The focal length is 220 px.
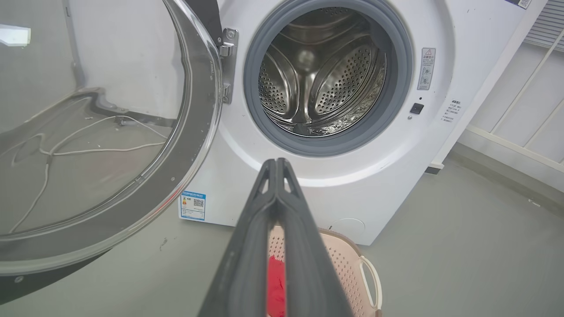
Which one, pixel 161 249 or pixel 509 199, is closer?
pixel 161 249

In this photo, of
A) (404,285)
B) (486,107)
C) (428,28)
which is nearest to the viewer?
(428,28)

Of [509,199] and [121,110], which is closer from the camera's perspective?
[121,110]

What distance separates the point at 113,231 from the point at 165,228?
1.337ft

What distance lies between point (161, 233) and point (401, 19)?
2.581 ft

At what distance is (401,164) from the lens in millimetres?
531

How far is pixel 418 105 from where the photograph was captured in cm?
47.0

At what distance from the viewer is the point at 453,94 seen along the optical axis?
1.427ft

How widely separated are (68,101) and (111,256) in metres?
0.518

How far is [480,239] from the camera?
0.885m

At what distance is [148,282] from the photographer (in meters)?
0.519

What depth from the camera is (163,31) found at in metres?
0.247

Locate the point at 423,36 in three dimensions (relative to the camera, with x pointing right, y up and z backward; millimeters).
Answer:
(270, 218, -397)

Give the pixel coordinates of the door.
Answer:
(190, 145)

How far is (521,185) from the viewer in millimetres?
1339

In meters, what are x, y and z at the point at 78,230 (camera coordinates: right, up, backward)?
(-0.248, -0.097, -0.256)

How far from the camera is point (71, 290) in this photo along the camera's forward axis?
46.7 centimetres

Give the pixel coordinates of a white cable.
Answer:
(88, 149)

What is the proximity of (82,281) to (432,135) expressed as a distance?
0.886m
